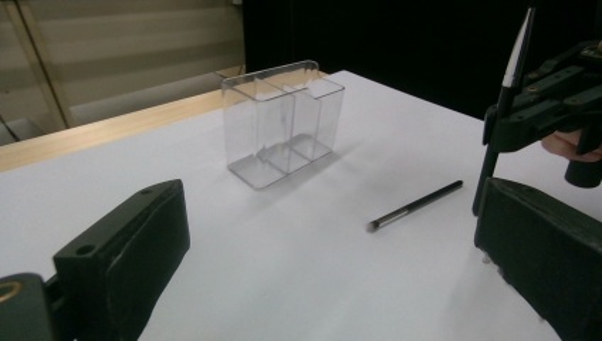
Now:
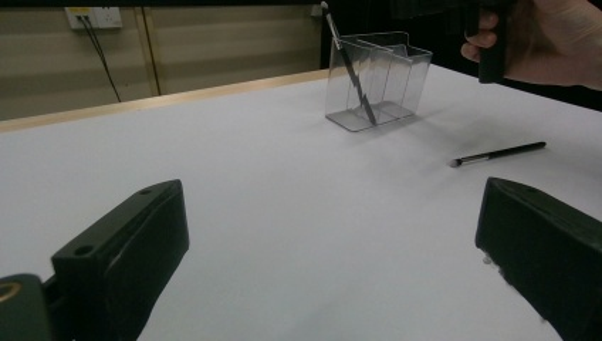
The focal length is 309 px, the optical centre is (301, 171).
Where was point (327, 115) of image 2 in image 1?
[229, 166]
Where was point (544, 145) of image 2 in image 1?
[461, 185]
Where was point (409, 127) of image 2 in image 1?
[325, 172]
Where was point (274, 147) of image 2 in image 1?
hidden
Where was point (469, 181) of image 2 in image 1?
[387, 251]
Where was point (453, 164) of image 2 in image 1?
[370, 227]
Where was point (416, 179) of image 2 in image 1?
[328, 260]
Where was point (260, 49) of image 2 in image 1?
[177, 42]
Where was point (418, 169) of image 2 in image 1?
[331, 242]
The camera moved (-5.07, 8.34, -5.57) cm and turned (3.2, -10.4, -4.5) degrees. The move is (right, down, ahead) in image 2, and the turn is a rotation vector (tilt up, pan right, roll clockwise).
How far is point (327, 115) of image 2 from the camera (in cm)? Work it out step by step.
Match in image 1: (229, 166)
Lens distortion: small
Corrected for the turn = (229, 166) rotated by (-3.2, 10.4, 4.5) degrees = (286, 180)
Shift in y = 180 - 115 = 65 px
Pixels from centre = 180 - 171 = 9 px
Depth = (focal length · move down - pixels from centre · move ahead) / shift = (309 · 8.34 - 9 · (-5.57)) / 65 = (2577.06 - (-50.13)) / 65 = 2627.19 / 65 = 40.4 cm
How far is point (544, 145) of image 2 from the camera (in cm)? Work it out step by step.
Match in image 1: (461, 185)
Lens distortion: small
Corrected for the turn = (461, 185) rotated by (-3.2, 10.4, 4.5) degrees = (539, 222)
Shift in y = 222 - 145 = 77 px
Pixels from centre = 222 - 171 = 51 px
Depth = (focal length · move down - pixels from centre · move ahead) / shift = (309 · 8.34 - 51 · (-5.57)) / 77 = (2577.06 - (-284.07)) / 77 = 2861.13 / 77 = 37.2 cm
